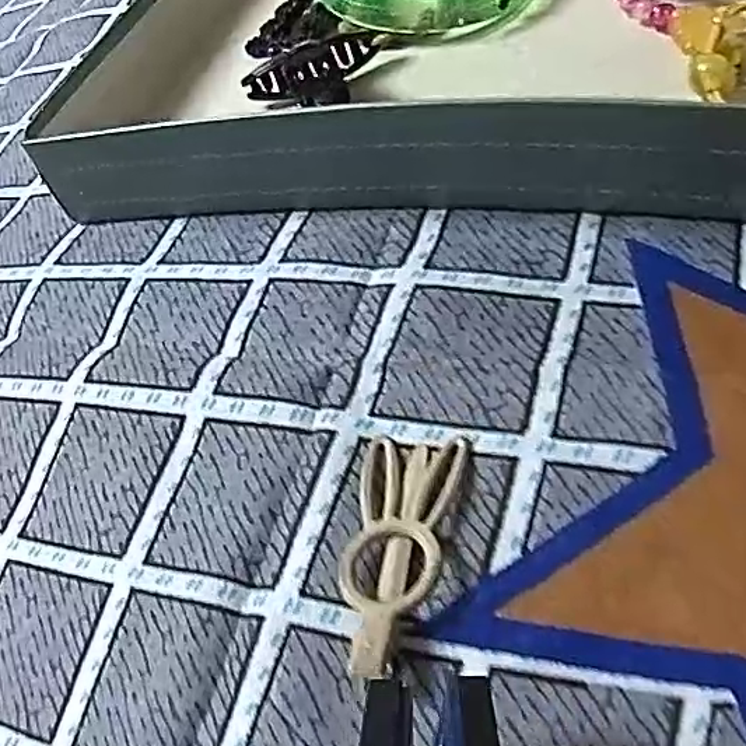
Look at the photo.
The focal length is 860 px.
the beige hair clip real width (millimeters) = 20
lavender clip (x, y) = not in the image
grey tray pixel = [581, 174]
